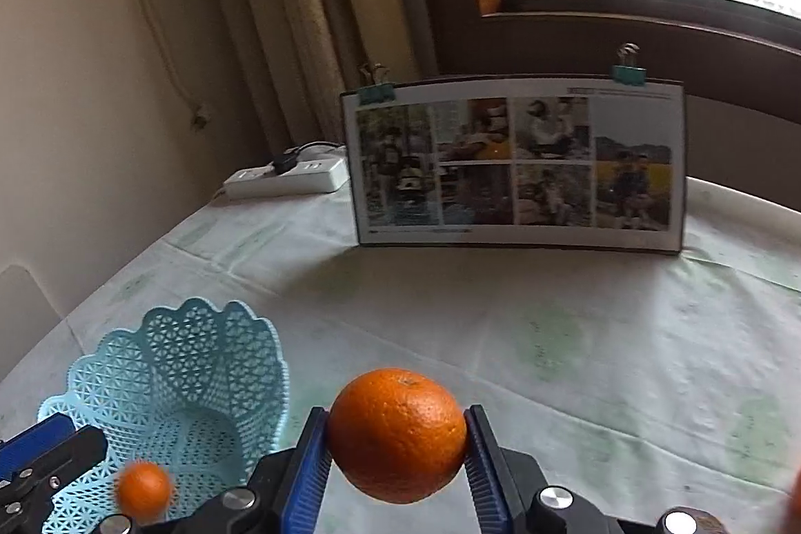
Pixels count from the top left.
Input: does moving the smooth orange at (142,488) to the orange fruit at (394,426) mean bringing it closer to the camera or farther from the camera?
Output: closer
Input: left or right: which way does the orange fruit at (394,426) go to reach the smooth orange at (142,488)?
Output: left
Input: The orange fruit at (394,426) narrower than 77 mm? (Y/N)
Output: Y
